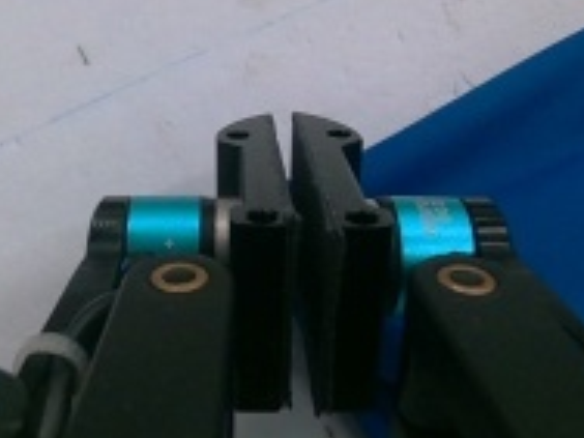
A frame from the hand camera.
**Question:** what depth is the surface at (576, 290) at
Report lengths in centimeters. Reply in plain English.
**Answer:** The surface at (576, 290) sits 11.1cm from the camera.

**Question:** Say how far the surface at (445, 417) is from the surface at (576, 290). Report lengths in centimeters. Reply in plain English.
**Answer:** The direct distance between the surface at (445, 417) and the surface at (576, 290) works out to 4.6cm.

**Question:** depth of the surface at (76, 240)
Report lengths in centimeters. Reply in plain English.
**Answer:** In this image, the depth of the surface at (76, 240) is roughly 12.1cm.

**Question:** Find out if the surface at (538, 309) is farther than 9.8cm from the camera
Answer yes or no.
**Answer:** No.

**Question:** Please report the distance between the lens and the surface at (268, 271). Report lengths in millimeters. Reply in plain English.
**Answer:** The surface at (268, 271) is at a depth of 84mm.

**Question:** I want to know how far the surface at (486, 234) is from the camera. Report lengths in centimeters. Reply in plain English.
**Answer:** Relative to the camera, the surface at (486, 234) sits at a depth of 9.1cm.

